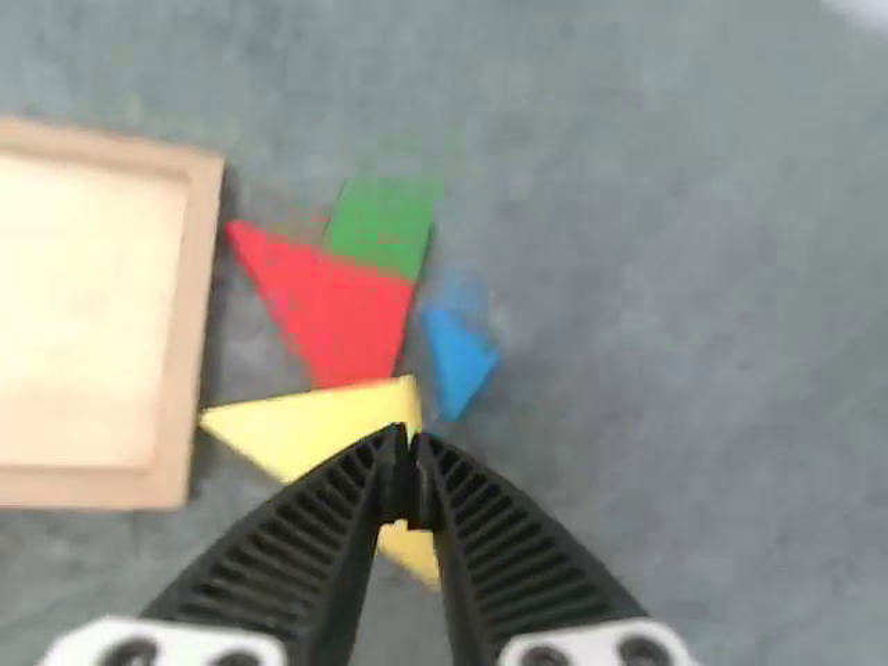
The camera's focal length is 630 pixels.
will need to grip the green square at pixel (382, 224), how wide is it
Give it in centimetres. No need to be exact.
Probably around 4 centimetres.
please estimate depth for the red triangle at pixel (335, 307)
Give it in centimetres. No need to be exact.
Its depth is about 22 centimetres.
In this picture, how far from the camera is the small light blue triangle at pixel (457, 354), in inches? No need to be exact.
It's 9 inches away.
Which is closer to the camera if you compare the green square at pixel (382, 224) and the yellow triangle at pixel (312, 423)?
Closer: the yellow triangle
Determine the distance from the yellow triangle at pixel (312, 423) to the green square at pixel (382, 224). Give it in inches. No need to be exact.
Roughly 3 inches.
